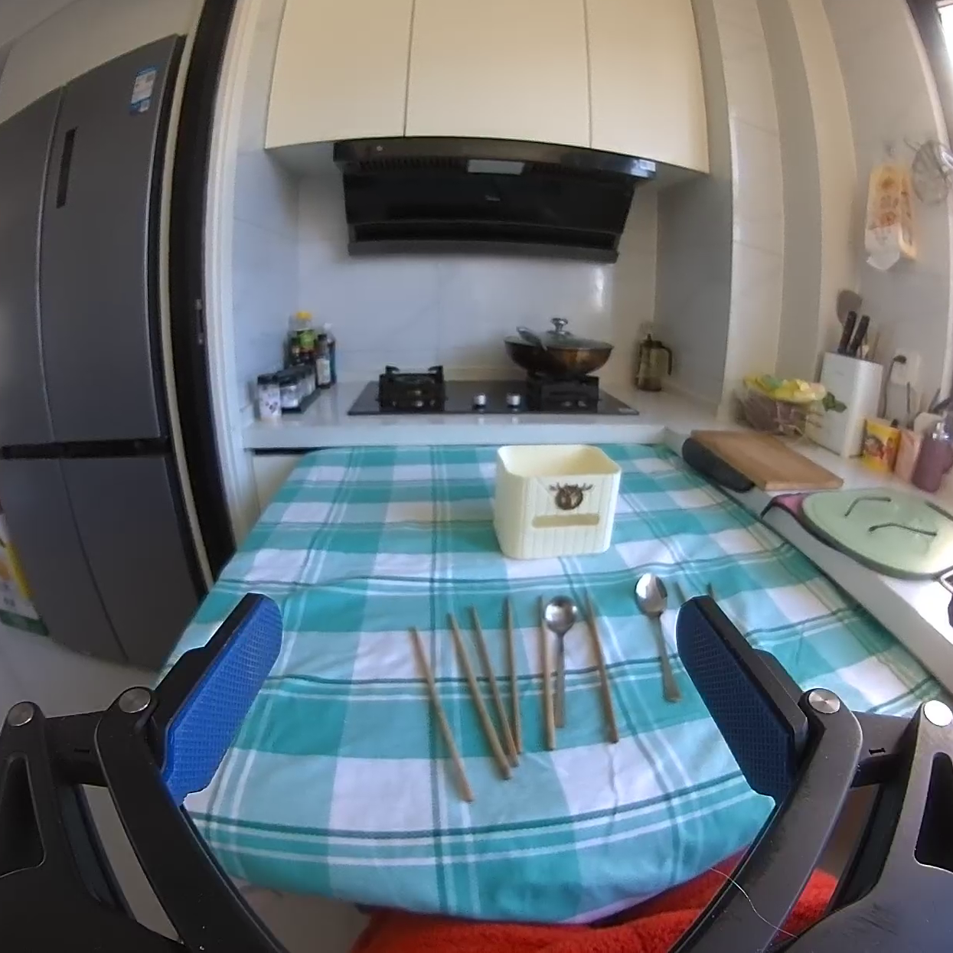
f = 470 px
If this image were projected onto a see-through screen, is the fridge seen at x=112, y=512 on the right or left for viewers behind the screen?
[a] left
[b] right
b

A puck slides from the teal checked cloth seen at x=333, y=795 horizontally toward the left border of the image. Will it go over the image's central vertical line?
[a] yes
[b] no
b

